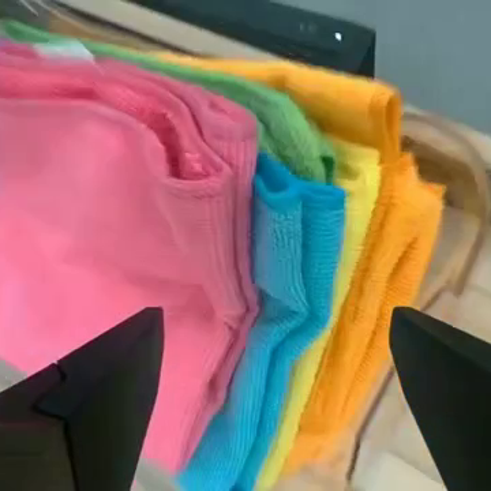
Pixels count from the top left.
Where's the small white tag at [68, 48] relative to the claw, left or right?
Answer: left
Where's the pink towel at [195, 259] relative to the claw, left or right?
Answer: left
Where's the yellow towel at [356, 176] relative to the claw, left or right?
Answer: right
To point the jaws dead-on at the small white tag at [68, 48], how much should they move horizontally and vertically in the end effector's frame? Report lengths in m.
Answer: 0.080 meters to the left, 0.068 meters up
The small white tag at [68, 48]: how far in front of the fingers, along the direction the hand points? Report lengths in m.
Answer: 0.096 meters
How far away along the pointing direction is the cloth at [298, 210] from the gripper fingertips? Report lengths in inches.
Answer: 1.7 inches
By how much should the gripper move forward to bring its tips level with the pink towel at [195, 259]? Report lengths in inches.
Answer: 1.9 inches
